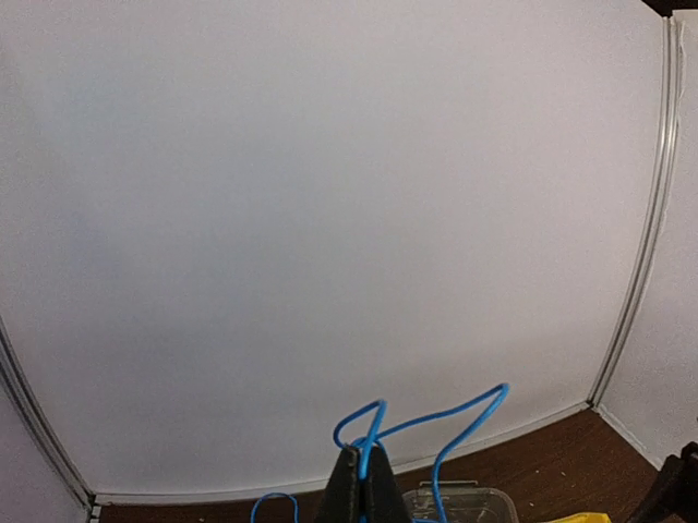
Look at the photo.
Pixel (243, 476) lies at roughly 568 millimetres from the camera.
Pixel (623, 319) lies at roughly 709 millimetres from the camera.
Pixel (58, 126) lies at roughly 304 millimetres from the camera.
